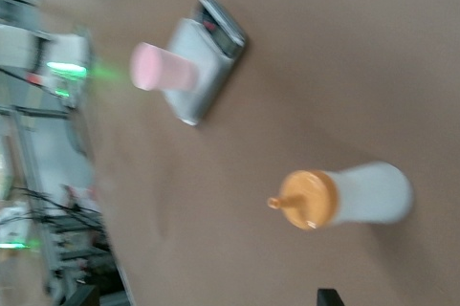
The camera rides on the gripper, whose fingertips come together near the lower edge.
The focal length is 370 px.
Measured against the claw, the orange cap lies right.
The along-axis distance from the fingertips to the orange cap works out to 172 mm.
